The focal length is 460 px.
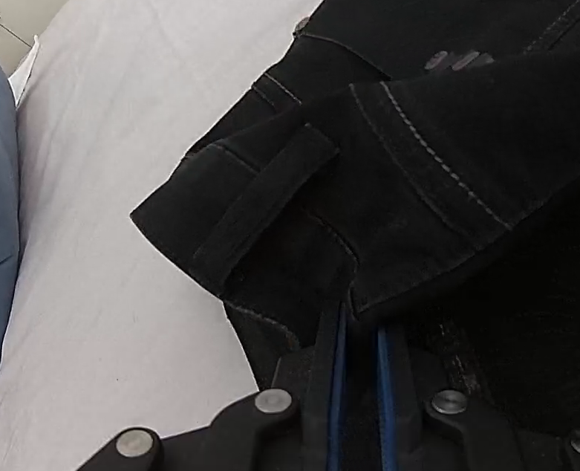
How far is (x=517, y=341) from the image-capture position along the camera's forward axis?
0.420 ft

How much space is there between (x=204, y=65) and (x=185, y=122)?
0.062 m

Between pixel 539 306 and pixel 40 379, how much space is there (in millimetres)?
412

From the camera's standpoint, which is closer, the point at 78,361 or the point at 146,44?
the point at 78,361

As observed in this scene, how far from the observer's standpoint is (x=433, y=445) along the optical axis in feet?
0.243

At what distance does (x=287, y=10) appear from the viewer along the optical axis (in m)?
0.336

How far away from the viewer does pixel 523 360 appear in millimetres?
126

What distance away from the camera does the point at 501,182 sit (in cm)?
11.5

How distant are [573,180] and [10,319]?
0.562m

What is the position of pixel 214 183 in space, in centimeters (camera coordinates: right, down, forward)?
(-2.4, -1.6, 14.5)

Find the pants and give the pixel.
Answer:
[509,98]

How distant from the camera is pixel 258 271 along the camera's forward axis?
143 mm

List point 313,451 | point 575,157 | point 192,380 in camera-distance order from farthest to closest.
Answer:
point 192,380 → point 575,157 → point 313,451

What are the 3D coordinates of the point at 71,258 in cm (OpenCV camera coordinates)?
(-20.8, 2.6, 40.2)

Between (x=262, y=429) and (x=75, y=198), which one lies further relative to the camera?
(x=75, y=198)

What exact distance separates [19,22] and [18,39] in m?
0.103

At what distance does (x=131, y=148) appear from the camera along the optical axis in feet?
1.344

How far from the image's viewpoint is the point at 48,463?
32.2cm
